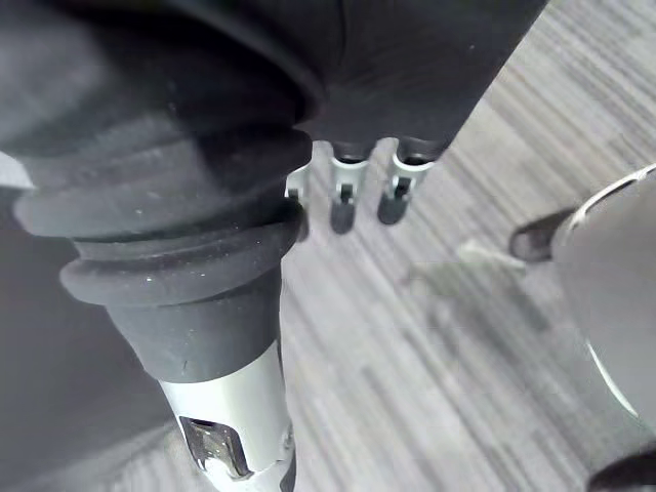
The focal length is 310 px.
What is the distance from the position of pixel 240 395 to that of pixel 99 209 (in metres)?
0.051

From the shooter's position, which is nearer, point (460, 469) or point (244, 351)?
point (244, 351)

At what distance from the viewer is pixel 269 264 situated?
0.207ft

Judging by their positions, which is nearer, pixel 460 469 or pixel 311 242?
pixel 460 469

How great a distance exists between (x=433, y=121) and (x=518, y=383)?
0.571 meters

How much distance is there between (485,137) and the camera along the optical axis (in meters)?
0.538

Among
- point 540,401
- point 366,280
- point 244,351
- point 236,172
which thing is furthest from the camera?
point 366,280

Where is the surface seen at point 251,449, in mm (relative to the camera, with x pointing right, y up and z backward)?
(-18, -52, -85)

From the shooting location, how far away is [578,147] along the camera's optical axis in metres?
0.473

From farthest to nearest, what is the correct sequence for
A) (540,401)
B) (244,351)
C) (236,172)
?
(540,401)
(244,351)
(236,172)

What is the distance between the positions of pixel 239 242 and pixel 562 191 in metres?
0.586

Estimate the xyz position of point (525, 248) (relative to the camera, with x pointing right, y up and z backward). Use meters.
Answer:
(0.337, 0.016, -0.502)

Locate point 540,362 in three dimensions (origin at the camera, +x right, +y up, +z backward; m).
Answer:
(0.356, -0.166, -0.493)

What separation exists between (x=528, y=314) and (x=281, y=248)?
566 mm

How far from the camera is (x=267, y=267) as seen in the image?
0.205ft

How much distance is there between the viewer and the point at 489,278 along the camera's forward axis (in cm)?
52.6

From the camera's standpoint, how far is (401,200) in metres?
0.153

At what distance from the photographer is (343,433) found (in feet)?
2.197

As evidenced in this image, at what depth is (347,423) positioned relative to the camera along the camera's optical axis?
66.3 centimetres

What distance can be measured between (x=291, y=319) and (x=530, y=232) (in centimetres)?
53.0

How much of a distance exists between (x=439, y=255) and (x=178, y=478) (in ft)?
3.438

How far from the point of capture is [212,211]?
0.167ft

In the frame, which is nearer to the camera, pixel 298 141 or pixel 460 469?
pixel 298 141
